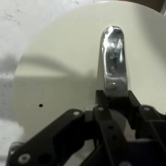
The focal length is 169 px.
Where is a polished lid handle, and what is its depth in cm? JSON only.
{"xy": [115, 57], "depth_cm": 15.3}
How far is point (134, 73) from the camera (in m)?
0.171
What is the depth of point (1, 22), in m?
0.176
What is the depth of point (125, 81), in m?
0.154
